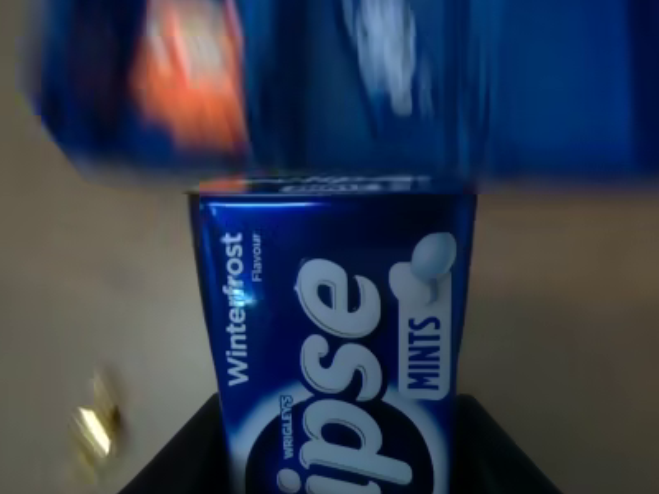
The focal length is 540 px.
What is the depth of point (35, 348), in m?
0.26
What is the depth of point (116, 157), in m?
0.26
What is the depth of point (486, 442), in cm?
6.7
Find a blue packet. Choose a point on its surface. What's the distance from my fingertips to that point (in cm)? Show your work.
Where the fingertips would meet: pixel (360, 392), depth: about 9.8 cm
Blue packet: pixel (333, 254), depth: about 6.0 cm
Ahead = object depth - fingertip depth = 6.0 - 9.8 = -3.8 cm
Right of the fingertips: about -0.3 cm
Down from the fingertips: about -2.7 cm
Total distance = sqrt(ahead^2 + right^2 + down^2) = sqrt((-3.8)^2 + (-0.3)^2 + (-2.7)^2) = 4.7 cm
